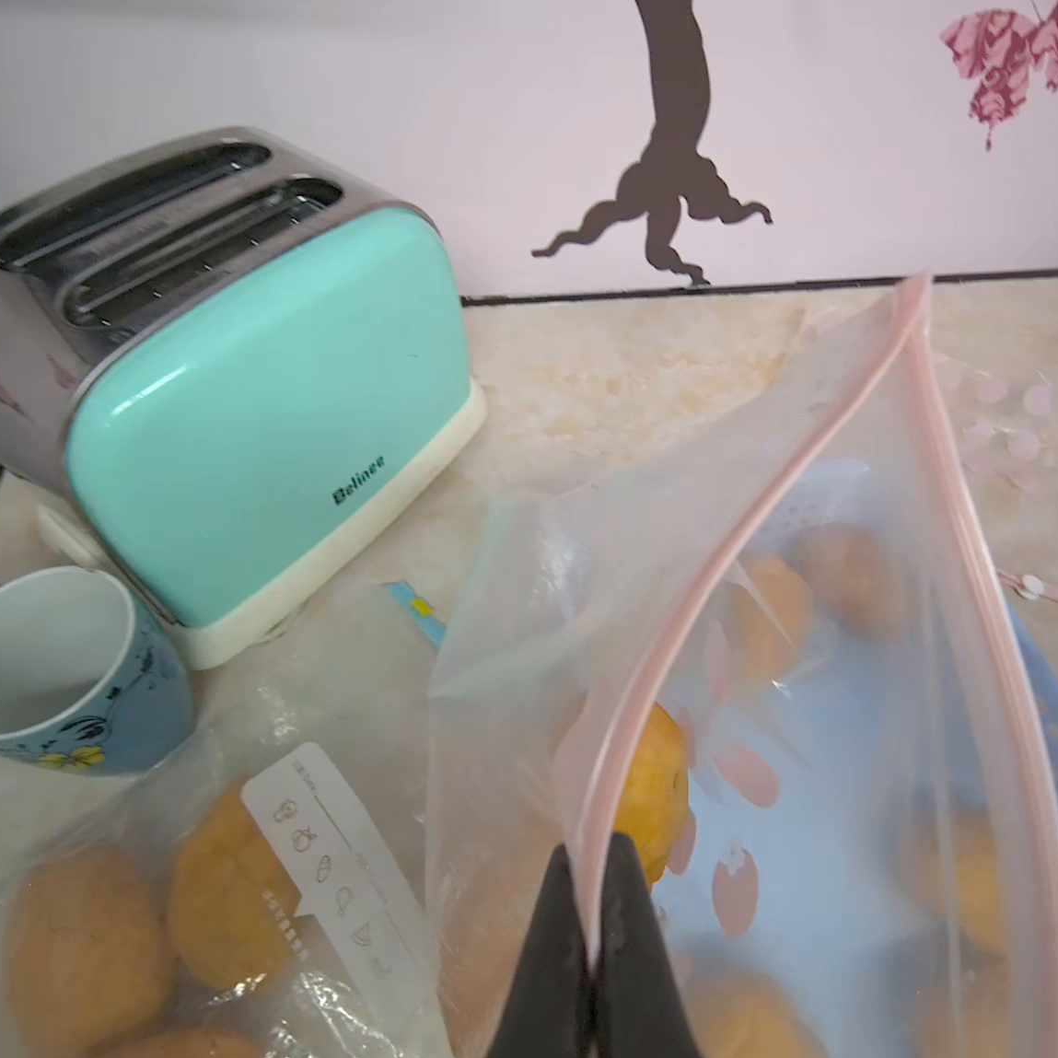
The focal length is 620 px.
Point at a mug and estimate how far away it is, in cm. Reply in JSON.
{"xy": [70, 631], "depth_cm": 30.7}
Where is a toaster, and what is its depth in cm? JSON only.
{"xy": [192, 331], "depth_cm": 27.7}
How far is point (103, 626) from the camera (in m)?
0.312
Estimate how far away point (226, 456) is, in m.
0.309
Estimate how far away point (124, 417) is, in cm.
26.5
